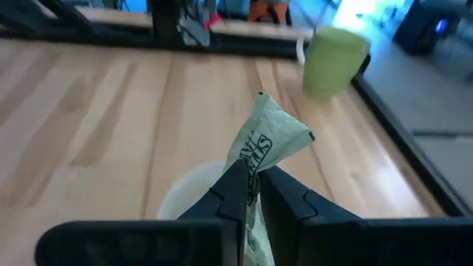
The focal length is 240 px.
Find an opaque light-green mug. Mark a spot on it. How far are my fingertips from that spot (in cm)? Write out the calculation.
Where the fingertips would meet: at (258, 172), depth: about 10.9 cm
Opaque light-green mug: at (332, 59), depth: about 35.9 cm
Ahead = object depth - fingertip depth = 35.9 - 10.9 = 25.0 cm
Right of the fingertips: about 13.6 cm
Down from the fingertips: about -12.7 cm
Straight-line distance = sqrt(ahead^2 + right^2 + down^2) = sqrt(25.0^2 + 13.6^2 + (-12.7)^2) = 31.2 cm
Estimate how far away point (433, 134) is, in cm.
176.0
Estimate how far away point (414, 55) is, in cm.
277.6
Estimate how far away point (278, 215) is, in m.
0.078
